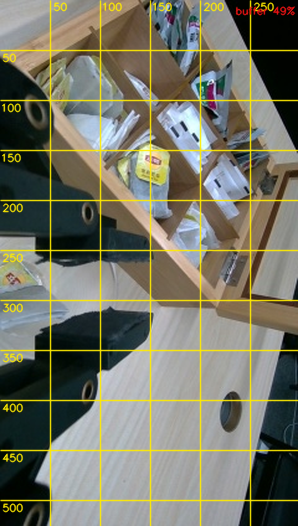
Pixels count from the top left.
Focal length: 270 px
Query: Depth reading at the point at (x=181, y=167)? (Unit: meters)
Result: About 0.239 metres.
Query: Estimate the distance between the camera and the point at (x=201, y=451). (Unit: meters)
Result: About 0.315 metres.
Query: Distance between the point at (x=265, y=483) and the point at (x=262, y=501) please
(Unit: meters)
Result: About 0.047 metres.
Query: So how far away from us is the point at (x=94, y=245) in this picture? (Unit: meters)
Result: About 0.074 metres.
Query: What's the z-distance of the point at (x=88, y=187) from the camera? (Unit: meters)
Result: About 0.192 metres.
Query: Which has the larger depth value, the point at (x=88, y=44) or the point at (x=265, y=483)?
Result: The point at (x=265, y=483).
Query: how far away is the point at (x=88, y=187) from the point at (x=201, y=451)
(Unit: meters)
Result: About 0.319 metres.
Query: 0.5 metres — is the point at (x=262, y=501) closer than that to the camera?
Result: No.
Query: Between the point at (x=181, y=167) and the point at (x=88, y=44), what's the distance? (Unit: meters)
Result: About 0.113 metres.
